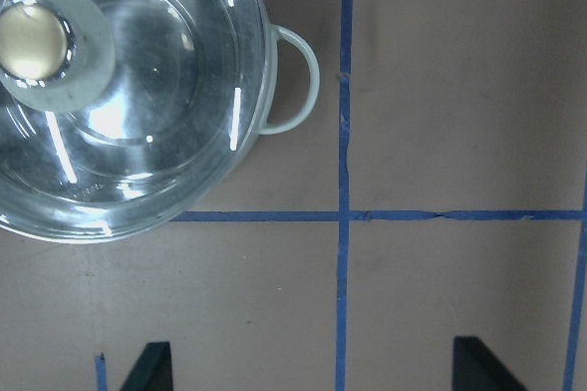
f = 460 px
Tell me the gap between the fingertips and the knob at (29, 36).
200 mm
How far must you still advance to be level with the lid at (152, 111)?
232 mm
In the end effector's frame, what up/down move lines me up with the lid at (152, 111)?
up by 90 mm
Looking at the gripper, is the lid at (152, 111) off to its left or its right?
left
